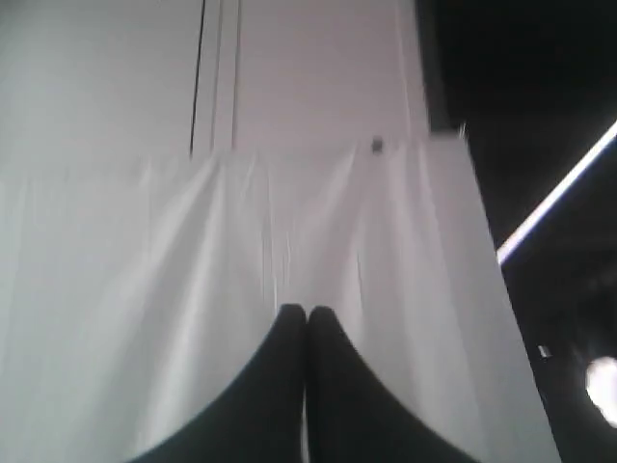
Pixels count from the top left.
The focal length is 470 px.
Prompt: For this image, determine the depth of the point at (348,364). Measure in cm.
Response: About 7.9 cm.

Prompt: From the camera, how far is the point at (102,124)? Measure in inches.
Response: About 24.8 in.

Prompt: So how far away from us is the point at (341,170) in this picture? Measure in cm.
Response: About 56.7 cm.

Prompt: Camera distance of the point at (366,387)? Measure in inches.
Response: About 2.9 in.

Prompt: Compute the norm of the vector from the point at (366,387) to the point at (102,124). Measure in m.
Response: About 0.637 m.

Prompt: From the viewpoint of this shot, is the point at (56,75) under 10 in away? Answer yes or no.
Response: No.

